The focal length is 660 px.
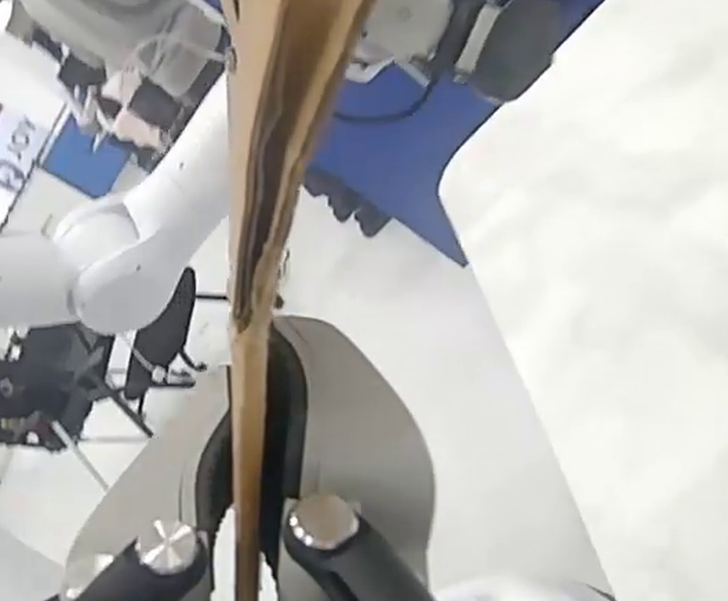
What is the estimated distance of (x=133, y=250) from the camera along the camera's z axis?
2.035ft

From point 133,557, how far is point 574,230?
1.831 feet

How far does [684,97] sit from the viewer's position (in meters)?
0.579

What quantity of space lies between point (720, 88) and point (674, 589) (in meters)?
0.372

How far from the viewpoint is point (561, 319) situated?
0.548 metres

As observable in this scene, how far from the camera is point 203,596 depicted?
79 mm

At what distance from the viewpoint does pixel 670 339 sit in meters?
0.475

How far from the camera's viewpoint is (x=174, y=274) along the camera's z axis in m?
0.659

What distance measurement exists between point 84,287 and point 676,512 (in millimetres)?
500

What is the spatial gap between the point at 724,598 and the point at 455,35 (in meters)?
0.357

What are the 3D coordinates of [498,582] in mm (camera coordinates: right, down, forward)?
(192, 367, 888)

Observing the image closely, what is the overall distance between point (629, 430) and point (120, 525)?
43.0 centimetres

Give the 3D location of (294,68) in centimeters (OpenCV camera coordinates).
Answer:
(-0.7, -2.8, 8.2)

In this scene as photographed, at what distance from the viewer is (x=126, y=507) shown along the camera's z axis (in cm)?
8.9

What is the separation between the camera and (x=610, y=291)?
53.0cm

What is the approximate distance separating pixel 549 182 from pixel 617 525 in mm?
322

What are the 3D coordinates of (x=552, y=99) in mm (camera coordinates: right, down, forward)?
(188, -195, 701)

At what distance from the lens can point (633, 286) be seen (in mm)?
518
